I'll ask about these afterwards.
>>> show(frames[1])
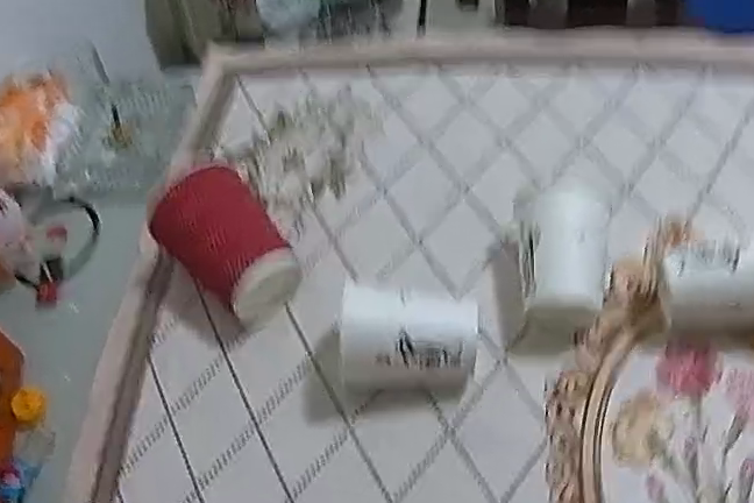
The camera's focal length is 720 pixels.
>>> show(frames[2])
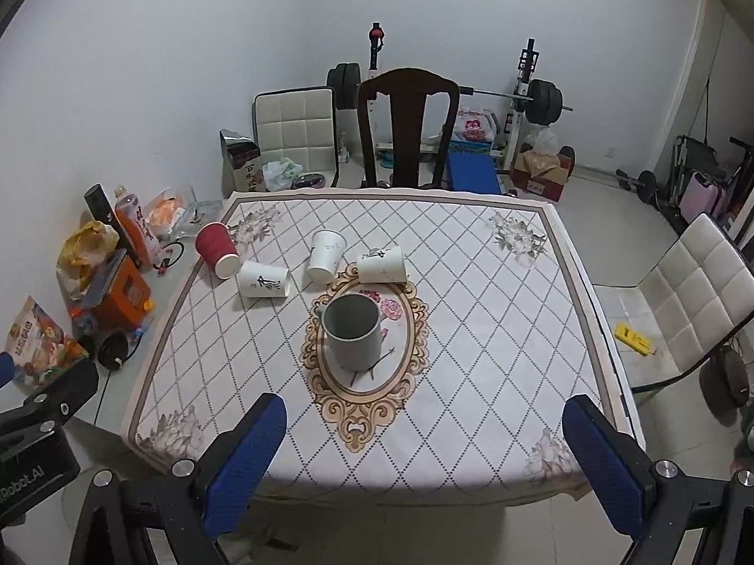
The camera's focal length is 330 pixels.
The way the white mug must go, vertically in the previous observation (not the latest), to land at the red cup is up.
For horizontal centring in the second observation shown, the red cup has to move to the right.
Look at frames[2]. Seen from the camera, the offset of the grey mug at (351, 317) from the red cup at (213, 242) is 33 cm to the right, 15 cm down and 9 cm back.
